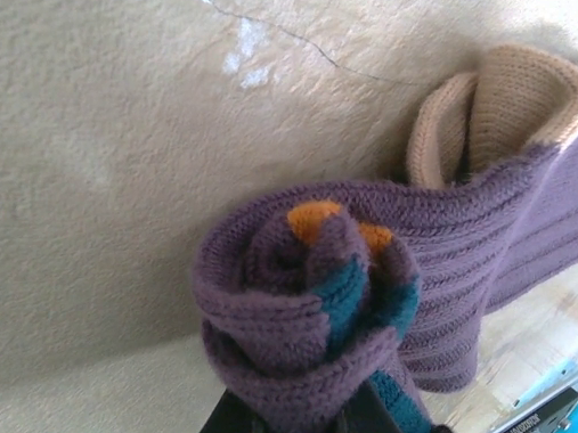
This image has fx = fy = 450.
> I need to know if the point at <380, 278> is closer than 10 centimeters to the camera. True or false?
true
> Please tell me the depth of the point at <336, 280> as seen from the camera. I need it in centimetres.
7.2 centimeters
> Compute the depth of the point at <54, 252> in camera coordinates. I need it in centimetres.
7.0 centimeters
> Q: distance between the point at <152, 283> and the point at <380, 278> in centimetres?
4.2 centimeters
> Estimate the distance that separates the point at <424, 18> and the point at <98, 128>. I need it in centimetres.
6.4 centimeters
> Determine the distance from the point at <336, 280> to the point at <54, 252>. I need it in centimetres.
4.5 centimeters
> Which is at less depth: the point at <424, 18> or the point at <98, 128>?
the point at <98, 128>
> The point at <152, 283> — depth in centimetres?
8.3 centimeters
